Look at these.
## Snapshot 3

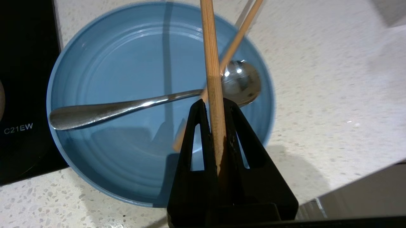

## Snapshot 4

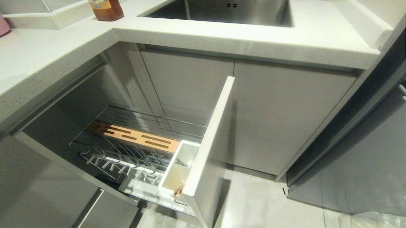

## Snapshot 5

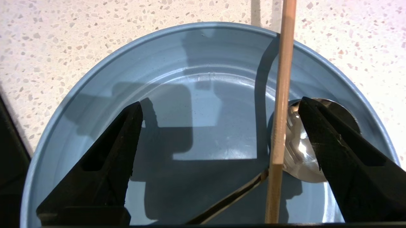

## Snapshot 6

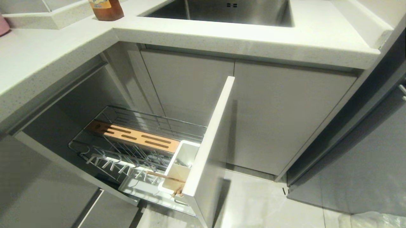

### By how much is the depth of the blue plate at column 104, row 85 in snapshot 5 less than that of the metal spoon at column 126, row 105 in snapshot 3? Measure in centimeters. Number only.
7.3

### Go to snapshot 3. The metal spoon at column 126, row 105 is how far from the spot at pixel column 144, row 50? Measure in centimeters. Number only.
6.8

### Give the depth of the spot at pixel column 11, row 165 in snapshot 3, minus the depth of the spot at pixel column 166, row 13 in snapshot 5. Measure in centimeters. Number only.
2.7

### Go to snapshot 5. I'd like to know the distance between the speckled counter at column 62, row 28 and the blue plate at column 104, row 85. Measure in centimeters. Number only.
6.8

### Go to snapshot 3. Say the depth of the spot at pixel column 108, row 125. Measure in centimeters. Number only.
19.4

